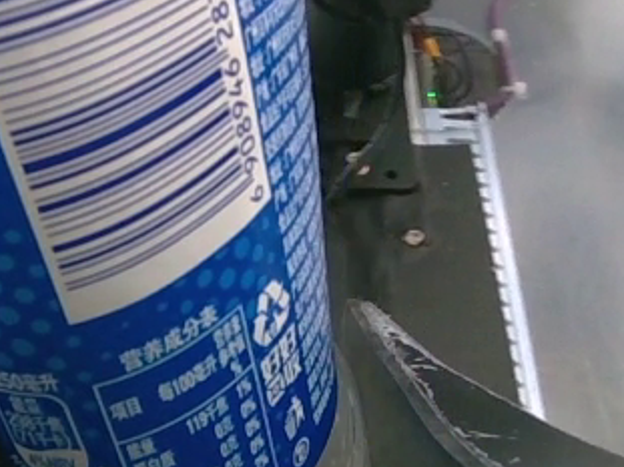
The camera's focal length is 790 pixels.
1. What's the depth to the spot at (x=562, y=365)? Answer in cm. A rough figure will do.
Approximately 40 centimetres.
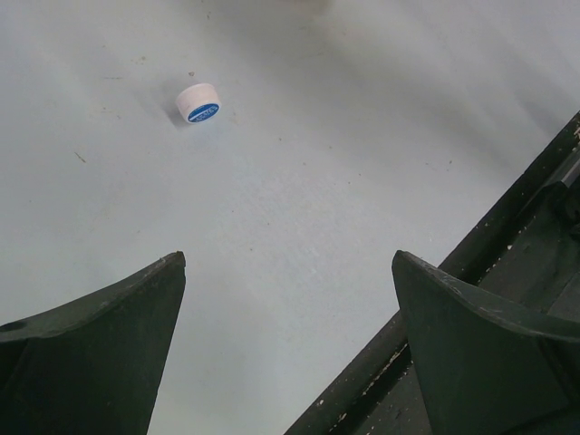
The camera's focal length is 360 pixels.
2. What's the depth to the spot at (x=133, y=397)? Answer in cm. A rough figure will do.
Approximately 10 centimetres.
